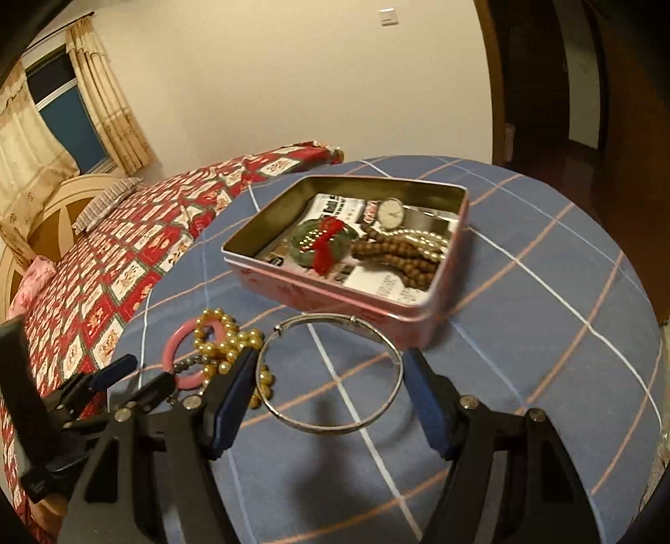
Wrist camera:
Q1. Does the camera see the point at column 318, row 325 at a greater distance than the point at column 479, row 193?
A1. no

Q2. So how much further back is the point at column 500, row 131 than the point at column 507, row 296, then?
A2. 0.716 m

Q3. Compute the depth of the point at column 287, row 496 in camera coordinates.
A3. 0.113 m

